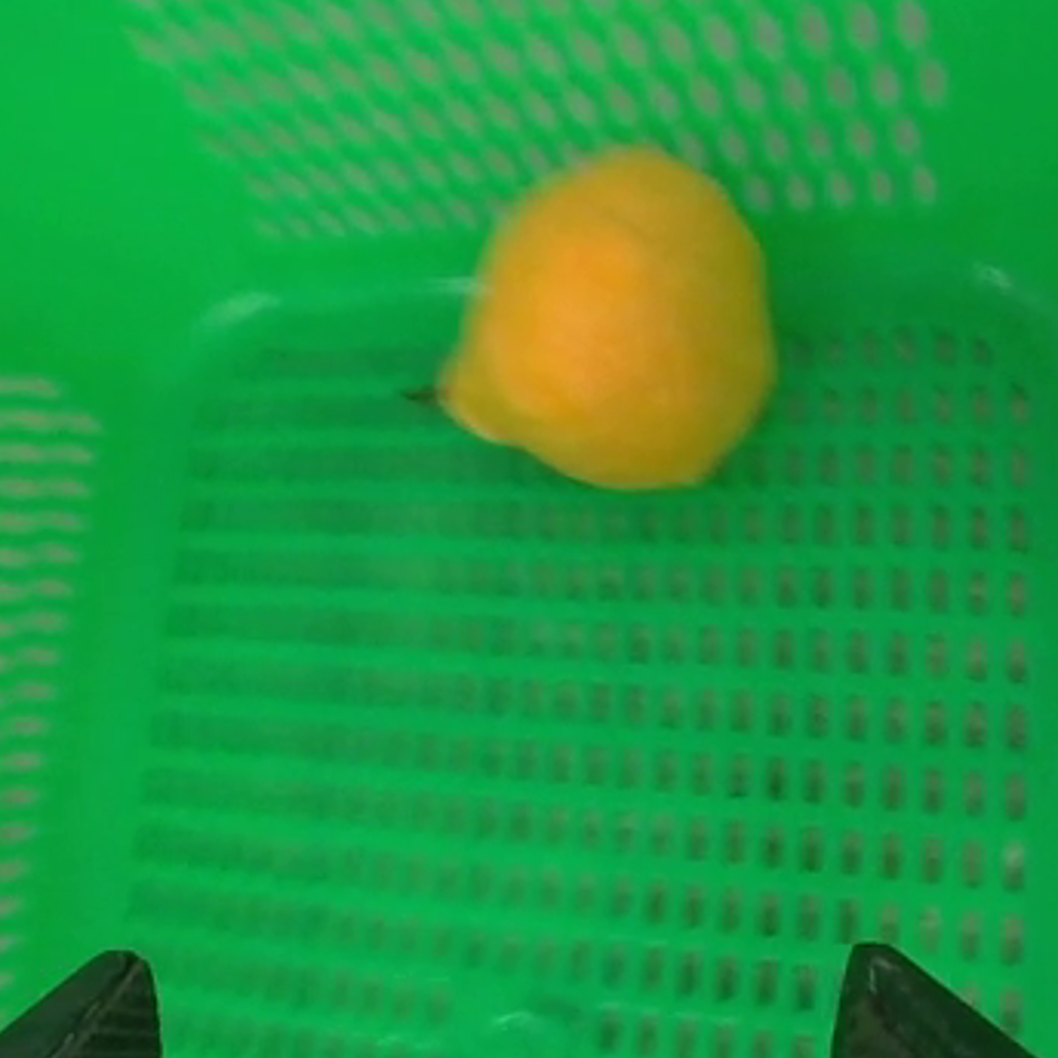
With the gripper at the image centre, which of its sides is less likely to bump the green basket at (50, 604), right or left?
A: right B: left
A
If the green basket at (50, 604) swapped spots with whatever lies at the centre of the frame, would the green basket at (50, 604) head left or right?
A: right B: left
A
